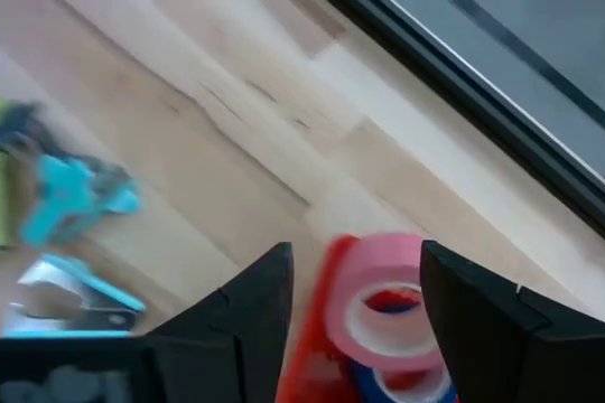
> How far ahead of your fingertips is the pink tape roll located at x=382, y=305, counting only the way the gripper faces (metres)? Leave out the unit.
0.062
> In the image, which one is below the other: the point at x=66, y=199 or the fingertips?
the fingertips
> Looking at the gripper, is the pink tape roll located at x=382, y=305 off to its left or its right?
right
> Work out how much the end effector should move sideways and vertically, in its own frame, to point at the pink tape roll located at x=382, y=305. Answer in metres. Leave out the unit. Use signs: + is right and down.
(0.016, 0.060)
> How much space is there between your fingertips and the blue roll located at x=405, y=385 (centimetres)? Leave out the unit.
11.4
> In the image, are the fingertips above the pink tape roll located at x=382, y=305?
yes
